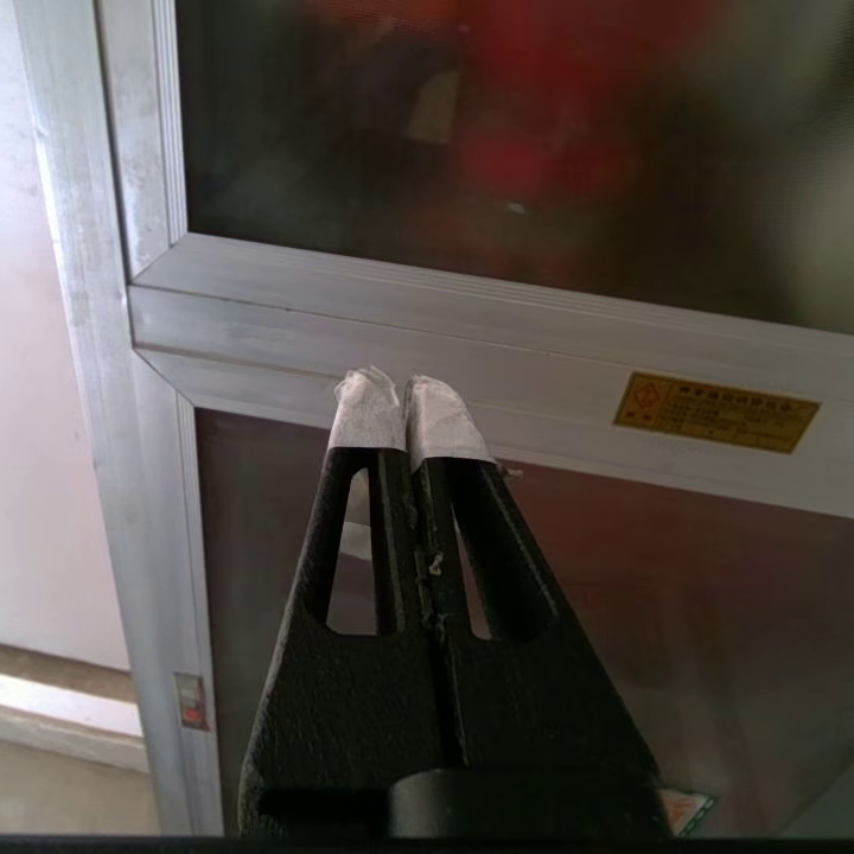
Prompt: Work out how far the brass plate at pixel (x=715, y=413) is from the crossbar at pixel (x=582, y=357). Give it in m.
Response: 0.080 meters

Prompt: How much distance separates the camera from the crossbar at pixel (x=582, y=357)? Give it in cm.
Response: 40.9 centimeters

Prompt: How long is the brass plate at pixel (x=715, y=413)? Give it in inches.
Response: 3.9 inches

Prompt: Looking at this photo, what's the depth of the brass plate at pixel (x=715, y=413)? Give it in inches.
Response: 16.3 inches

